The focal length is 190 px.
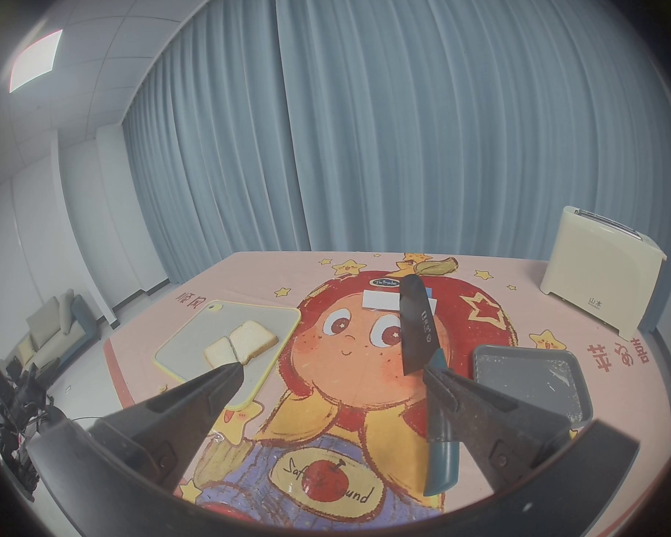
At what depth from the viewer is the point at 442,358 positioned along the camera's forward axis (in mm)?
152

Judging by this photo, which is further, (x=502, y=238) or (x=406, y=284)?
(x=502, y=238)

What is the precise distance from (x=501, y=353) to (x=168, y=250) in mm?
3243

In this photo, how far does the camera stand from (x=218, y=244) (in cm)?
161.4

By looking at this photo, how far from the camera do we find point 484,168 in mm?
654

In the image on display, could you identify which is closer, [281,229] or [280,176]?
[280,176]

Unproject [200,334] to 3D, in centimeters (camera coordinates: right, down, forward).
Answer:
(-25.4, 12.3, 30.0)

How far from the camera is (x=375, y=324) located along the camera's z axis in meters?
0.28

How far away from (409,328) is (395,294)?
0.247 feet

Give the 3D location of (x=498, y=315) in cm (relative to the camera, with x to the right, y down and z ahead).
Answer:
(25.8, 7.2, 24.0)

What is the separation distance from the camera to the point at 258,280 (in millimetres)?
469

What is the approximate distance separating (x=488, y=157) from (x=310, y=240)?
3.319 ft

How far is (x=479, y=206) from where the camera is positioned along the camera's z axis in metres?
0.74

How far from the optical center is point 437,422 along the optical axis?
0.368 feet

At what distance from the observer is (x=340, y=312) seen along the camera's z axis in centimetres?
31.8

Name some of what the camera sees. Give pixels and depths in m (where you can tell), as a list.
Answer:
- grey tray (532, 372)
- bread (239, 342): 0.264 m
- knife (423, 344): 0.184 m
- toaster (602, 267)

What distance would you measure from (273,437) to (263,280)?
0.37m

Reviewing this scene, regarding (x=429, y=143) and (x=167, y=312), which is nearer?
(x=167, y=312)
